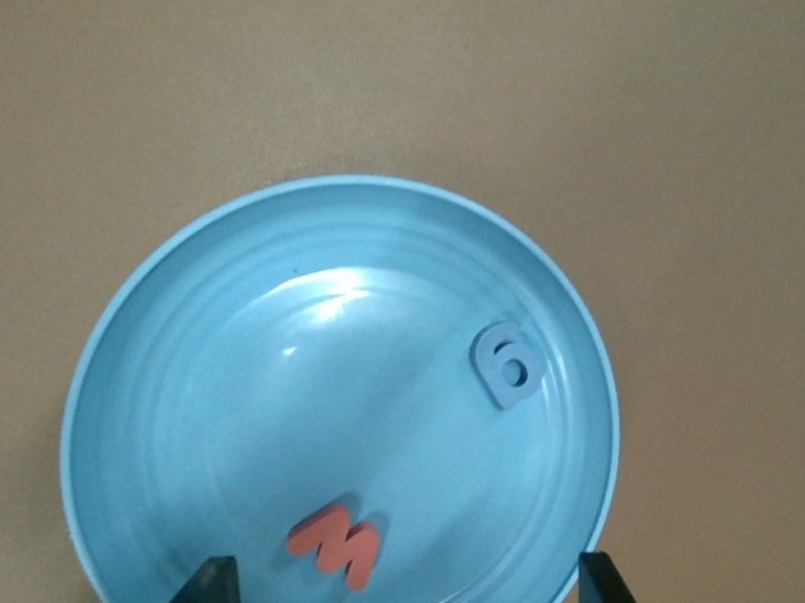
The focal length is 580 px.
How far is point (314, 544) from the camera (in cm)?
22.0
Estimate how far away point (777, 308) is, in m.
0.275
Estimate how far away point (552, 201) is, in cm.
24.3
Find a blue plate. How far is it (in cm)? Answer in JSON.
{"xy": [360, 343], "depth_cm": 22.6}
